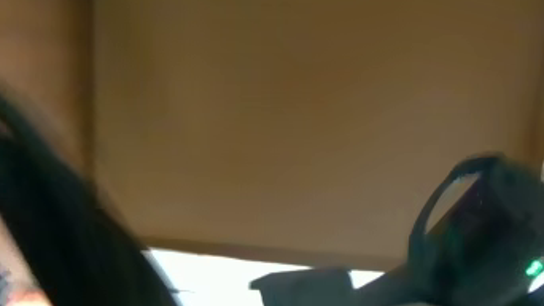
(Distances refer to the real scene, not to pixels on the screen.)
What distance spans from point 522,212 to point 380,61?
689mm

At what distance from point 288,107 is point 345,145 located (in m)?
0.121

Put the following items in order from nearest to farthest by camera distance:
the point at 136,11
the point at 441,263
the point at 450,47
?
1. the point at 441,263
2. the point at 450,47
3. the point at 136,11

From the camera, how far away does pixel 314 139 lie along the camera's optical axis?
0.916 meters

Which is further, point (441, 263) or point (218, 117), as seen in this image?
point (218, 117)

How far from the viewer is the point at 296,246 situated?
3.096 feet

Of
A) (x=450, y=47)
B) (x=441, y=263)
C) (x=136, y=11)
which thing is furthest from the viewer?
(x=136, y=11)

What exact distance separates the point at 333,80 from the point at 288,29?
116 mm

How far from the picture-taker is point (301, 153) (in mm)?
922

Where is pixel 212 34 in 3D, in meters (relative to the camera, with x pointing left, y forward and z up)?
(0.101, 0.913, 0.205)

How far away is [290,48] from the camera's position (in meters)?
0.902

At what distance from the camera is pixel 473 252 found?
238 mm

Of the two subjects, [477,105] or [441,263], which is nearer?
[441,263]

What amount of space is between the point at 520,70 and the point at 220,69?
515 mm

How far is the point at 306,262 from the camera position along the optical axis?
3.101 feet

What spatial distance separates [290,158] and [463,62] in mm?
342

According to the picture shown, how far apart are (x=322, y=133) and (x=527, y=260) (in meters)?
0.700

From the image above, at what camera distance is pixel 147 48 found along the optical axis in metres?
0.926

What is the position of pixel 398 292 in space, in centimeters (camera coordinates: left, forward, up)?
(-6.7, 26.7, -7.4)

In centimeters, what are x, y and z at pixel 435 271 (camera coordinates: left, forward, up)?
(-8.4, 25.9, -6.1)

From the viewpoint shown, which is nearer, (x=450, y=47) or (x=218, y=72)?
(x=450, y=47)

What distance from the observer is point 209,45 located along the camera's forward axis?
3.005 feet

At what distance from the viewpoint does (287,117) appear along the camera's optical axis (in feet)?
3.009
